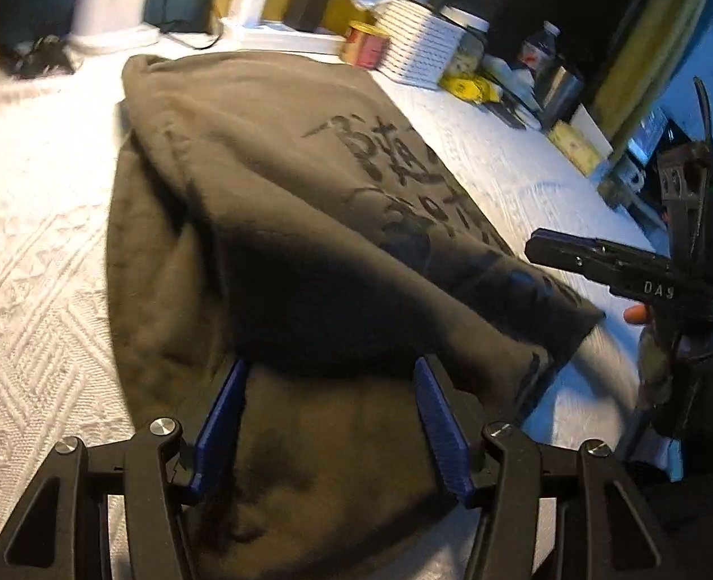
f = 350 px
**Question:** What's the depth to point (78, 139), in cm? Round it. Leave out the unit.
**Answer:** 15

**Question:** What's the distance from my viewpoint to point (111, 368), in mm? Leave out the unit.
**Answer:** 101

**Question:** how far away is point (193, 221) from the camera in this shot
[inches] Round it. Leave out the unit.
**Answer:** 5

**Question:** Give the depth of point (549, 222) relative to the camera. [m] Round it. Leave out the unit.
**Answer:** 0.33

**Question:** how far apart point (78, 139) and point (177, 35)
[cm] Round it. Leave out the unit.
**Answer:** 26

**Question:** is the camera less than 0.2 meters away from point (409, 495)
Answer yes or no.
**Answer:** Yes.

